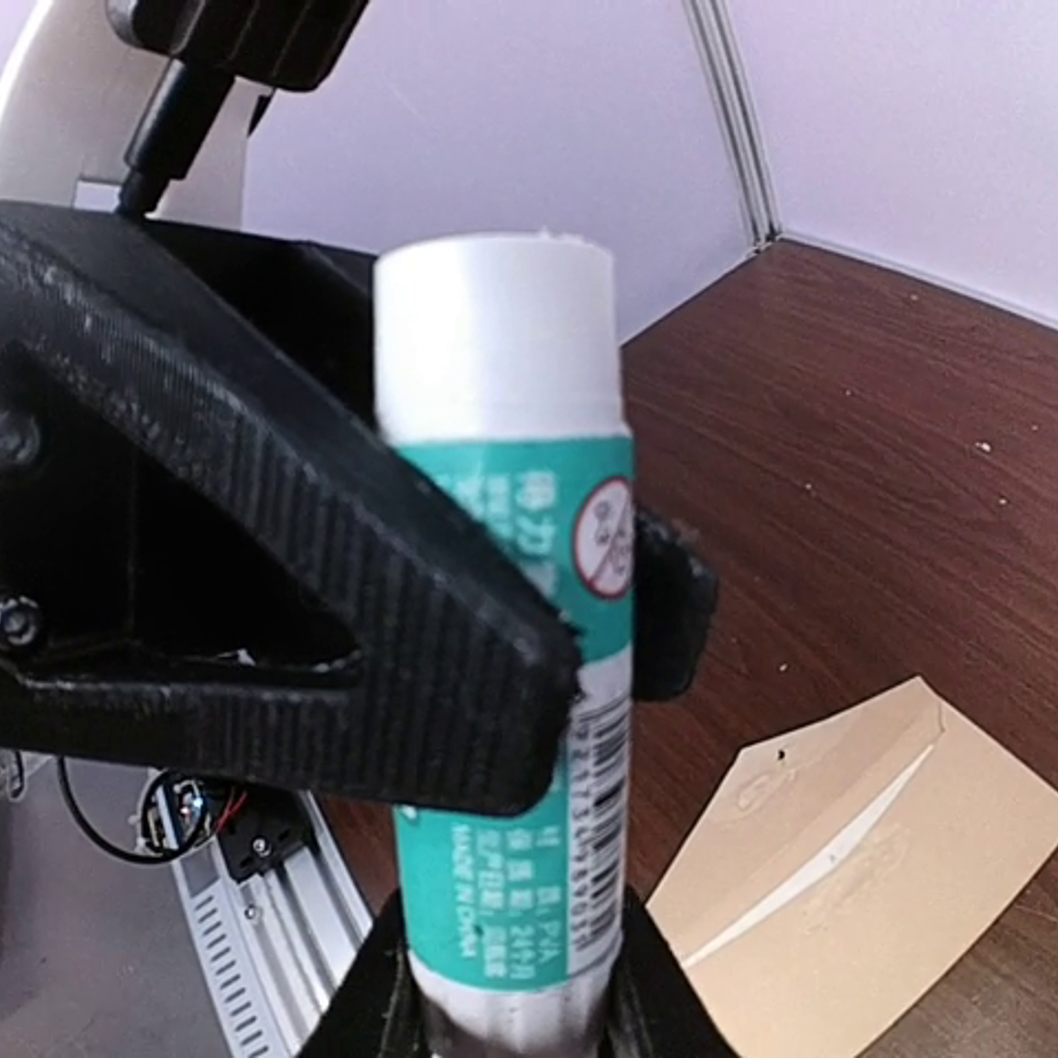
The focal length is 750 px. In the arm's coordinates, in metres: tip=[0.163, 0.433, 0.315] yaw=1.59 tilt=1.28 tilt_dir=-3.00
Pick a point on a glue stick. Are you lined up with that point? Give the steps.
Glue stick: at (494, 325)
Going straight down, the gripper lands at: (509, 924)
Error right in the picture ≈ 0.028 m (measured parallel to the ground, though from here the point appears left of the landing spot)
Error up in the picture ≈ 0.018 m
Picture right, in the arm's axes = (cos(yaw), sin(yaw)) = (cos(1.59), sin(1.59)) = (-0.019, 1.000)
Picture up, in the arm's axes = (-sin(yaw), cos(yaw)) = (-1.000, -0.019)
Move = error right * picture right + error up * picture up = 0.028 * (-0.019, 1.000) + 0.018 * (-1.000, -0.019) = (-0.019, 0.028) m
Target = tip + move = (0.163, 0.433) + (-0.019, 0.028) = (0.144, 0.461) m
Distance to move = sqrt((-0.019)^2 + 0.028^2) = 0.034 m
Lined up (within 0.02 m)? 0.034 >= 0.02, so no
